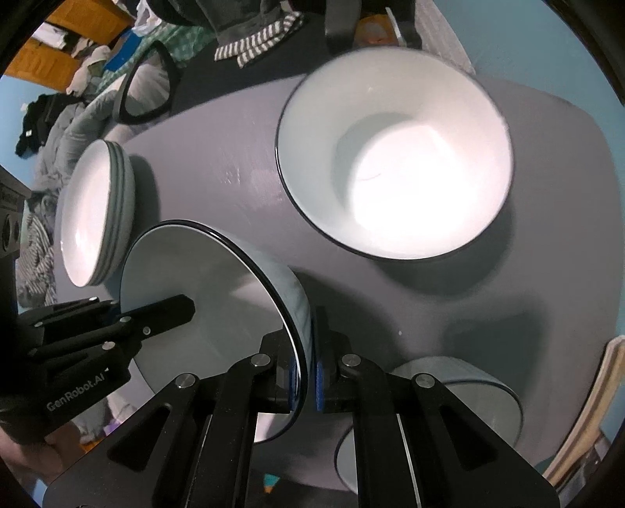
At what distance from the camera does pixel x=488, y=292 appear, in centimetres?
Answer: 12.1 centimetres.
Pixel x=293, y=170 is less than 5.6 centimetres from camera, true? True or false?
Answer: False.
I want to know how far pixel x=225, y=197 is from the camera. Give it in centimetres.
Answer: 17.8 centimetres.
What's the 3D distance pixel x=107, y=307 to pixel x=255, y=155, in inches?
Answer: 5.8 inches.
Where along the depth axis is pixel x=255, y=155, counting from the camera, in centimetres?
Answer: 16.9 centimetres.
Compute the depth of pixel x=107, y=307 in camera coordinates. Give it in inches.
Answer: 4.2 inches.
